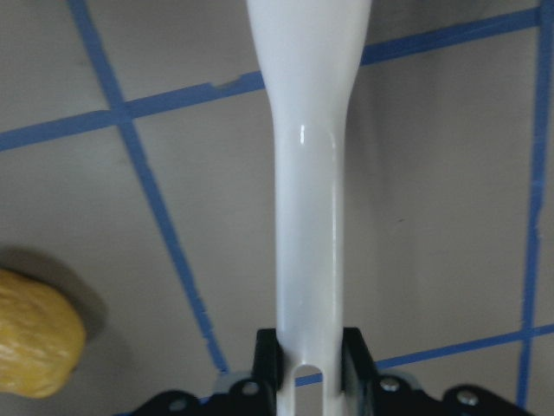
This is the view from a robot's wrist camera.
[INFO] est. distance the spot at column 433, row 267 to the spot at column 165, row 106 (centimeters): 21
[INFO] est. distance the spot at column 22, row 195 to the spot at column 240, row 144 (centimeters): 14
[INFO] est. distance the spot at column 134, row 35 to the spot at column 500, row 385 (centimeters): 39
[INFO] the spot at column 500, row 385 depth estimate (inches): 14
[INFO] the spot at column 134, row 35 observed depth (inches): 8
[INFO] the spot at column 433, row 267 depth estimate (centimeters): 29
